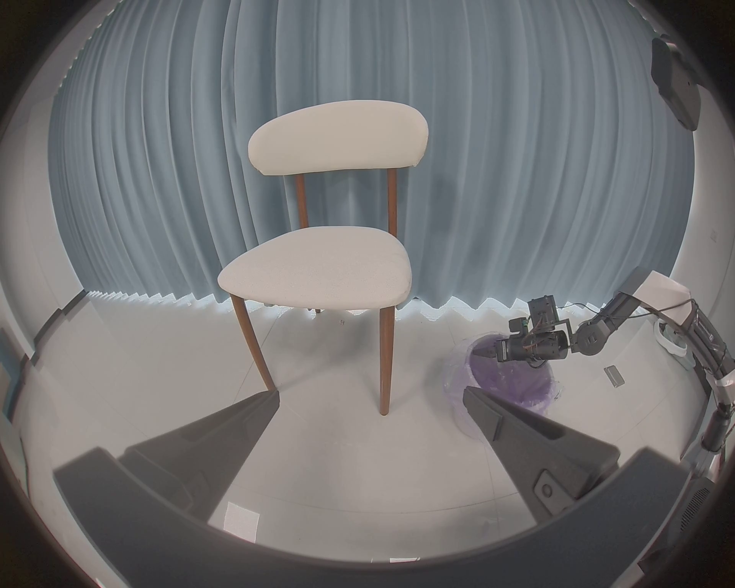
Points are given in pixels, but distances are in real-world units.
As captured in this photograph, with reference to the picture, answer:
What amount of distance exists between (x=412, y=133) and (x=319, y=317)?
0.877 meters

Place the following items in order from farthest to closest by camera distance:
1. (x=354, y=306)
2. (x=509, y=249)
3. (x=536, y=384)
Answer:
(x=509, y=249), (x=536, y=384), (x=354, y=306)

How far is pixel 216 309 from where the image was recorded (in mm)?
1124

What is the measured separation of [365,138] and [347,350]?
2.489ft

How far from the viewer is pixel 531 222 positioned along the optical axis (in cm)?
69.1

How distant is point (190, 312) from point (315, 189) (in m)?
1.238

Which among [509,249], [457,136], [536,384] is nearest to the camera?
[536,384]

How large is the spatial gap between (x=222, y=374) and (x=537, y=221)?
155.0 centimetres

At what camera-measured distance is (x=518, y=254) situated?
2.574ft

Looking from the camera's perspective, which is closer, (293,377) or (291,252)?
(291,252)

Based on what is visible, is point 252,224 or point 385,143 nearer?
point 385,143

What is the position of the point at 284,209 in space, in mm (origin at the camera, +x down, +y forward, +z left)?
(-349, 731, 340)

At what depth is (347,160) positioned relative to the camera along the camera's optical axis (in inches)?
19.45

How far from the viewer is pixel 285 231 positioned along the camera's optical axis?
0.789 metres

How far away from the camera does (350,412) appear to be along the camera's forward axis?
60.1 centimetres

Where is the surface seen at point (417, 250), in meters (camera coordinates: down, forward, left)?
(-0.183, 0.785, -0.199)

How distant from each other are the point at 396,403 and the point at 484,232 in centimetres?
77.5

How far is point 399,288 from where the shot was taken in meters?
0.344

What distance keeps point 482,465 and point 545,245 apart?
35.17 inches

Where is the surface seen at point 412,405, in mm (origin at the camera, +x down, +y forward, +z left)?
(370, 603, -149)

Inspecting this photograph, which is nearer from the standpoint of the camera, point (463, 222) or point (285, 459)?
point (285, 459)

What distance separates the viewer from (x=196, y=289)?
3.556 ft

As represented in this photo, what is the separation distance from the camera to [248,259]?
1.404ft
